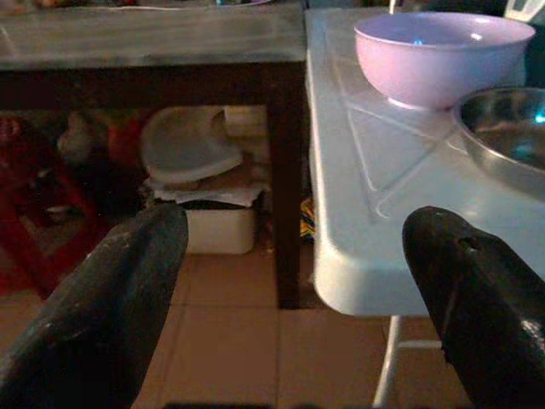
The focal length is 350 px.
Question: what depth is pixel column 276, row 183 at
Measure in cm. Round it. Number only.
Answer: 68

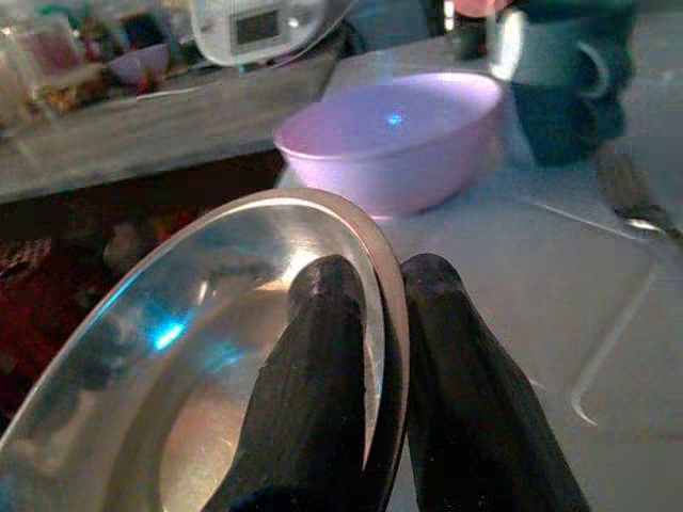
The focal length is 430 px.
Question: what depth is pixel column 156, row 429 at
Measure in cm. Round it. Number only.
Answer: 16

